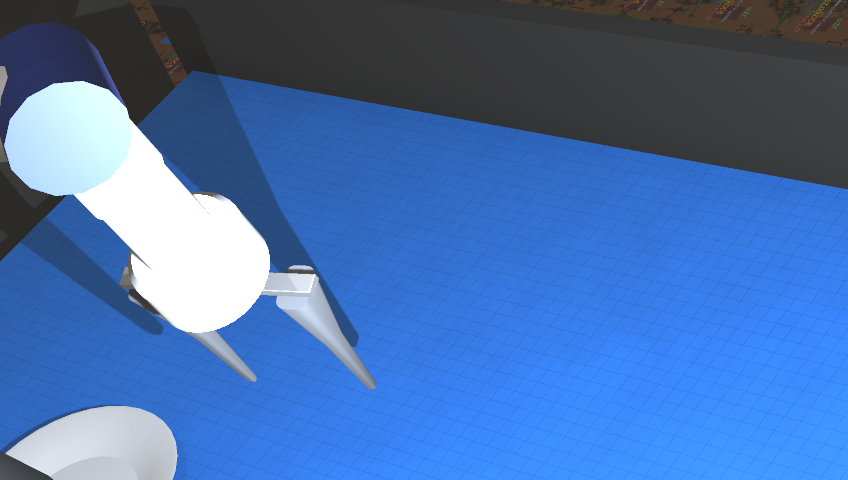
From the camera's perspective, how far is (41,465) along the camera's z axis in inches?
70.97

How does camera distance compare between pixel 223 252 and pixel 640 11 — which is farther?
pixel 640 11

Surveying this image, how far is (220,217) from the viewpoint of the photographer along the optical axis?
1.195 m

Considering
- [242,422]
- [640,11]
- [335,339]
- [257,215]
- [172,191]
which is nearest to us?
[172,191]

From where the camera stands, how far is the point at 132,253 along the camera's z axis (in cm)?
120.5

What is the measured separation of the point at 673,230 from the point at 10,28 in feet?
2.320

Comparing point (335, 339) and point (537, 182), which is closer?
point (335, 339)

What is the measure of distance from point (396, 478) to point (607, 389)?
167 mm

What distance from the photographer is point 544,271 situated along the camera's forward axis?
177.8cm

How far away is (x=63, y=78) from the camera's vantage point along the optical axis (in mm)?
1049

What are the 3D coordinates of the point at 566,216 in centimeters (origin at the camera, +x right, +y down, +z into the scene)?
(11.4, -1.9, 182.1)

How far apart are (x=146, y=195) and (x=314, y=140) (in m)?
0.912

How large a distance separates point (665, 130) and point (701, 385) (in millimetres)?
271

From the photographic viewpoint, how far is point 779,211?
68.23 inches

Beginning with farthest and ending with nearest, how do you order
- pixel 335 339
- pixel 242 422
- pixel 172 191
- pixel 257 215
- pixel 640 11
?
pixel 640 11 > pixel 257 215 > pixel 242 422 > pixel 335 339 > pixel 172 191

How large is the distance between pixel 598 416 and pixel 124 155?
0.641 meters

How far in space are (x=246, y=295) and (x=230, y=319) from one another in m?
0.016

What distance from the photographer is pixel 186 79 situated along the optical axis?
2.192 meters

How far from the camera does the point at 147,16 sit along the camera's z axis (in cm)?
404.3

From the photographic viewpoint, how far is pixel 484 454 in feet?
5.396

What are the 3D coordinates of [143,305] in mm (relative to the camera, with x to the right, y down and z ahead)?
(-154, 36, 1250)

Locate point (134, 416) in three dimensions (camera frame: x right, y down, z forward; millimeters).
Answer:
(-228, 139, 1793)
